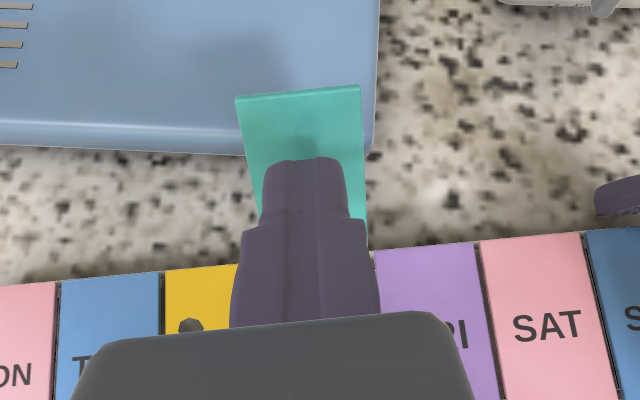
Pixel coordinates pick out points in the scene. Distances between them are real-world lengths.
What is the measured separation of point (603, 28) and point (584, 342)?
152 millimetres

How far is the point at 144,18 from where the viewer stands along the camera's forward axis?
0.259m

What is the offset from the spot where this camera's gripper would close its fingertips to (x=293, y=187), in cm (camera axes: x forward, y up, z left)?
(-2.0, -0.1, 0.3)

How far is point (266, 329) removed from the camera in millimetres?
50

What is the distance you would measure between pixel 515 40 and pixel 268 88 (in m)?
0.119

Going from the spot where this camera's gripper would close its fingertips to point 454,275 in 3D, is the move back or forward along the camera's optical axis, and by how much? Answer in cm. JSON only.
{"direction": "forward", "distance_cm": 4.5}

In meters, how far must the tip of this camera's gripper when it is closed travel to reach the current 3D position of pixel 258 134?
0.024

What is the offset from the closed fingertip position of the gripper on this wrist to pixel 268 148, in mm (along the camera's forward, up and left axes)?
(13, 12, 12)

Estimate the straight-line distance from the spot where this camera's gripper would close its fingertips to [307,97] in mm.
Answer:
26

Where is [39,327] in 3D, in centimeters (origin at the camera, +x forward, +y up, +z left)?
(21.4, -4.6, 10.2)

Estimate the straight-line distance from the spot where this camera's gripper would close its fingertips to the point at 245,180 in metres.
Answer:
0.094

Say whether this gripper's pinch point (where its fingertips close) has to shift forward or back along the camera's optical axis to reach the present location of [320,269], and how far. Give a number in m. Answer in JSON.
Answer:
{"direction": "back", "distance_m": 0.055}

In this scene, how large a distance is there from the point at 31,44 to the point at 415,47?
0.564ft

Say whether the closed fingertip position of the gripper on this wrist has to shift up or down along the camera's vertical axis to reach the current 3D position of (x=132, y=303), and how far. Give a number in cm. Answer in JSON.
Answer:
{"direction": "down", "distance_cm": 4.2}

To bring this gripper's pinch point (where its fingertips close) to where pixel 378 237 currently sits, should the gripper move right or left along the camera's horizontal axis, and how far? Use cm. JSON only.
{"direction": "right", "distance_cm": 2.9}

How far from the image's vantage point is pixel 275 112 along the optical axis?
173mm

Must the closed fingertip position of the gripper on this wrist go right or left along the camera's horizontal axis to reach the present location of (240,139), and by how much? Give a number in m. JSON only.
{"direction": "left", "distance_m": 0.029}

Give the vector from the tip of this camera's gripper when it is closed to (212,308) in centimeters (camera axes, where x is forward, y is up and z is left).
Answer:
(4.5, -4.4, 3.5)

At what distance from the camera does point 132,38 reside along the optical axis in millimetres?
256

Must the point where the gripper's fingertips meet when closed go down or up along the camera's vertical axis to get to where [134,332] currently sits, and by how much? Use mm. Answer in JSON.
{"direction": "down", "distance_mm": 52}
